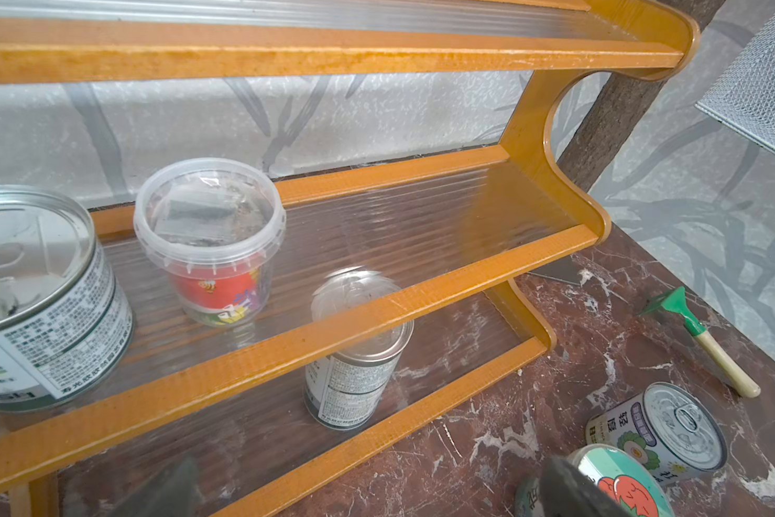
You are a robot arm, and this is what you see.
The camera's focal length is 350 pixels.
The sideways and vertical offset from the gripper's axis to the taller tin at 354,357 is 0.7 cm to the left and 5.9 cm down.
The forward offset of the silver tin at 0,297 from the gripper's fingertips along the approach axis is 5.1 cm.
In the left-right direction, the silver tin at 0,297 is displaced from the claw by 13.5 cm to the left.
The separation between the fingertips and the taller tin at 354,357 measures 13.5 cm.
